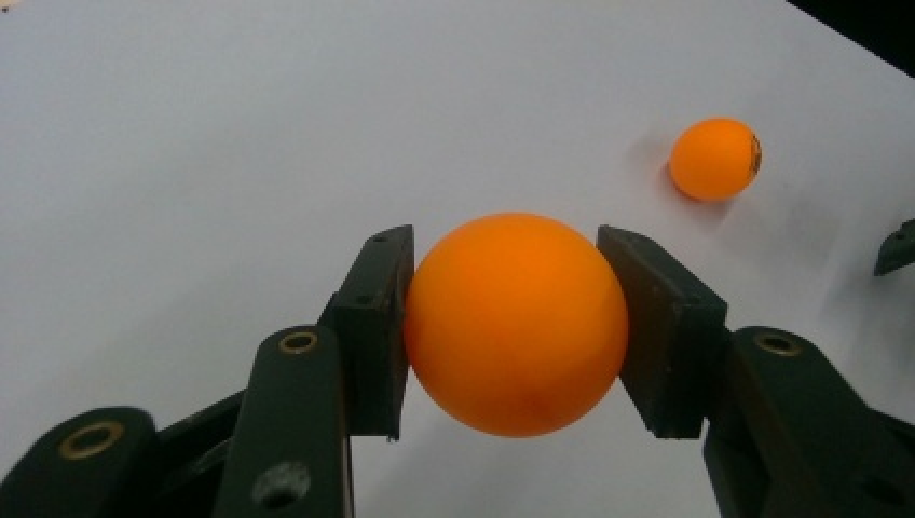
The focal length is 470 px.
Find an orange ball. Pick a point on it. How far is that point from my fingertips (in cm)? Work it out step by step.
Where the fingertips would meet: pixel (499, 267), depth ≈ 11.2 cm
Orange ball: pixel (516, 322), depth ≈ 8.0 cm
Forward = object depth - fingertip depth = 8.0 - 11.2 = -3.2 cm
Right of the fingertips ≈ 0.0 cm
Down from the fingertips ≈ 0.9 cm
Total distance = sqrt(forward^2 + right^2 + down^2) = sqrt((-3.2)^2 + 0.0^2 + 0.9^2) = 3.3 cm
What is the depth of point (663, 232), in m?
0.231
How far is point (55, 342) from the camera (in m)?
0.159
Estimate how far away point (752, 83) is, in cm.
29.8
